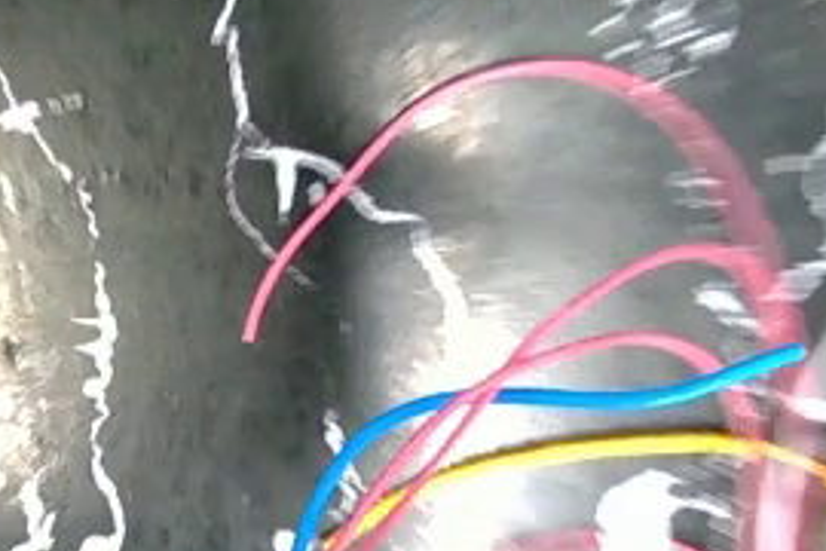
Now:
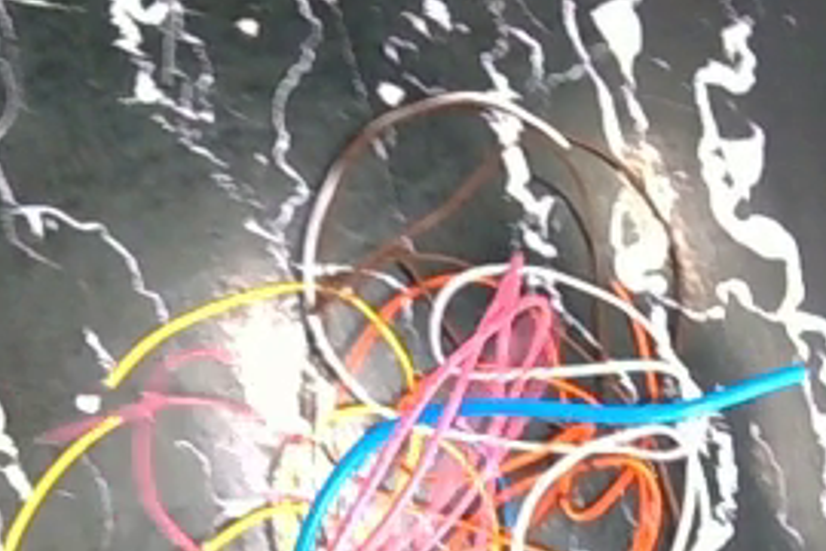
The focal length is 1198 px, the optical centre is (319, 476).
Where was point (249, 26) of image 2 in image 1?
out of view
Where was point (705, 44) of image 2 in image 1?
out of view
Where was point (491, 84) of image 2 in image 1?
out of view
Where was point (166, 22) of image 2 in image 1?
out of view
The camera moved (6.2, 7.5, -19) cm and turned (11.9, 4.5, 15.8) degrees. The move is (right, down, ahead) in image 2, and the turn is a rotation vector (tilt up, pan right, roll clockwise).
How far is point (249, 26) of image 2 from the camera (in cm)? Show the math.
In image 1: out of view, so can't triangulate
Depth ≈ 36.6 cm
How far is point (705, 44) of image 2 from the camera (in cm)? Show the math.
In image 1: out of view, so can't triangulate
Depth ≈ 39.4 cm
